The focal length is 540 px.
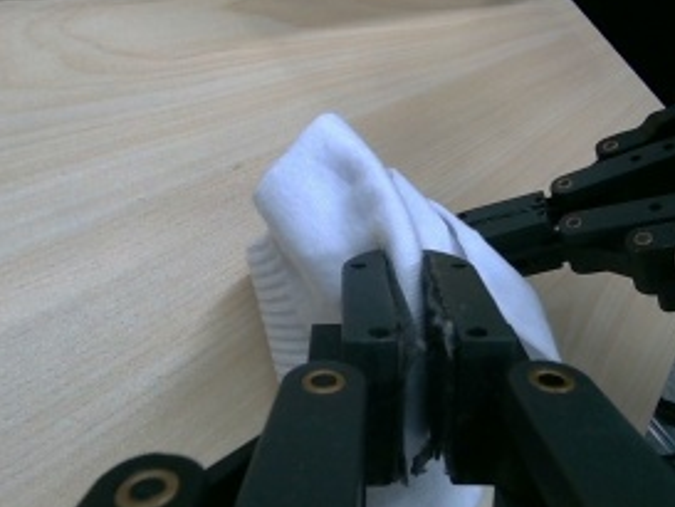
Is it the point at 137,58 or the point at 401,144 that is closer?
the point at 137,58

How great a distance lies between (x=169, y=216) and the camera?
173 millimetres

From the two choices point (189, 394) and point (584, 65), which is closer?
point (189, 394)

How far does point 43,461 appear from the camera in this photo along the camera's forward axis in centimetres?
12.6

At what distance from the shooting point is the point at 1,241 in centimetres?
14.5

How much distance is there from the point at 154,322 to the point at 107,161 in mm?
55

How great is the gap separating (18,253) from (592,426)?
0.474 feet

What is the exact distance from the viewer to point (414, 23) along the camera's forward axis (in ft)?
1.008

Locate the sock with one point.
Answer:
(332, 196)

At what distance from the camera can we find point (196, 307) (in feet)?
0.535

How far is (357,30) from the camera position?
27.5cm

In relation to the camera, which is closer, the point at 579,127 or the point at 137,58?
the point at 137,58

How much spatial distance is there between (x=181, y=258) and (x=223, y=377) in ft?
0.129

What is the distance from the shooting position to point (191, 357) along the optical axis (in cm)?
15.5

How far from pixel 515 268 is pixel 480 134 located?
127 millimetres

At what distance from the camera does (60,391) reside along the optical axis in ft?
0.443

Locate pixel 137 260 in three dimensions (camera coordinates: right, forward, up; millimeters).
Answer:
(-59, 161, -2)

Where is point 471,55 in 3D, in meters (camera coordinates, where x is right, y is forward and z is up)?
(0.081, 0.322, 0.120)
